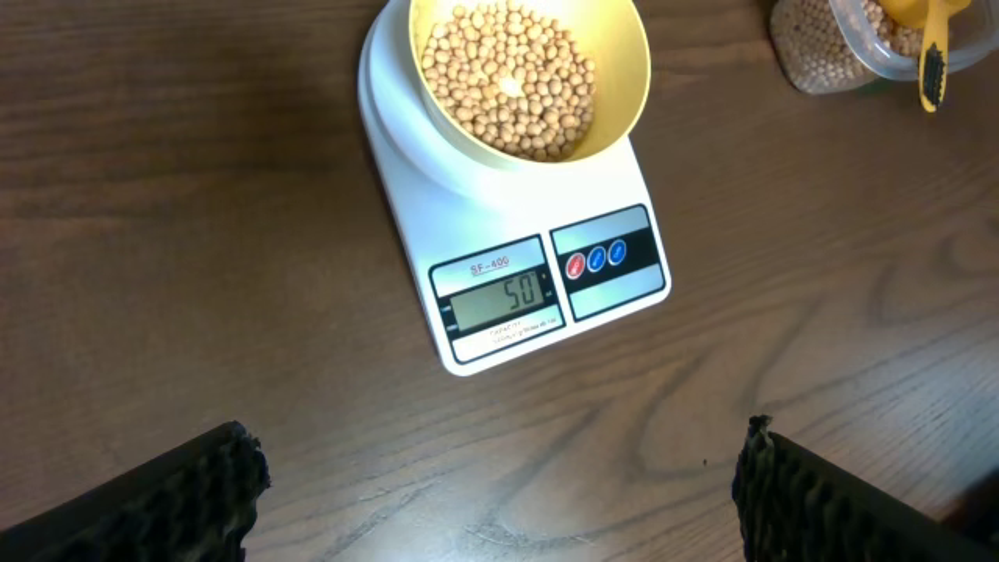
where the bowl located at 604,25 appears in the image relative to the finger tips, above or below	above
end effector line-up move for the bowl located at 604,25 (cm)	5.4 to the right, 7.6 up
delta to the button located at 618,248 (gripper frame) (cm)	6.9 to the right, 4.4 down, 21.1 forward
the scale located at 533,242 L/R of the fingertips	right
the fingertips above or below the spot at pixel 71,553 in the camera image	above
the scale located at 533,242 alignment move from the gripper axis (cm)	1.6 to the right, 3.4 down
